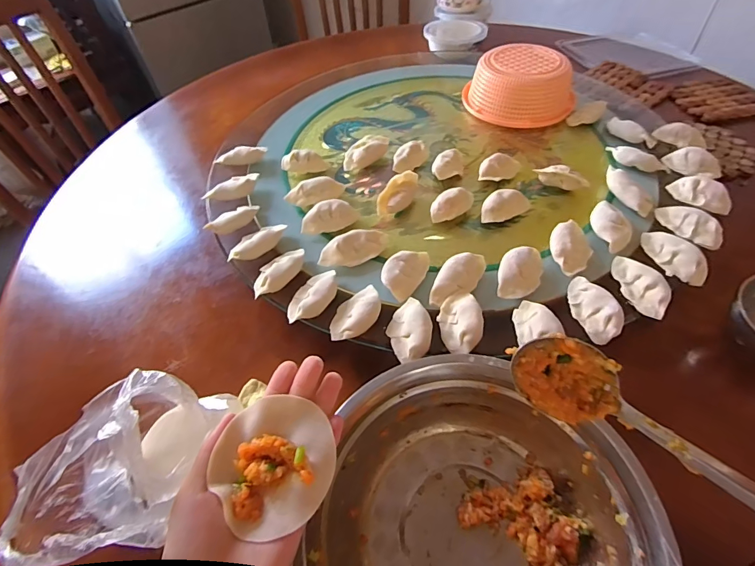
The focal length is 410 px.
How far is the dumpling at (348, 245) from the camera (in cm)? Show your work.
Opposite edges: (322, 249), (384, 248)
Real size ≈ 7.0 cm
Size in pixels = √((384 - 322)² + (249 - 248)²) = 62 px
Distance = focal length × real size / size in pixels = 410 × 7.0 / 62 = 46.3 cm
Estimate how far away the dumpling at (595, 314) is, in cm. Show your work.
Opposite edges: (571, 279), (617, 336)
Real size ≈ 7.0 cm
Size in pixels = √((617 - 571)² + (336 - 279)²) = 73 px
Distance = focal length × real size / size in pixels = 410 × 7.0 / 73 = 39.3 cm
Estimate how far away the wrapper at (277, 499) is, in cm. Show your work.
Opposite edges: (271, 394), (270, 541)
Real size ≈ 8.9 cm
Size in pixels = √((271 - 270)² + (541 - 394)²) = 147 px
Distance = focal length × real size / size in pixels = 410 × 8.9 / 147 = 24.8 cm
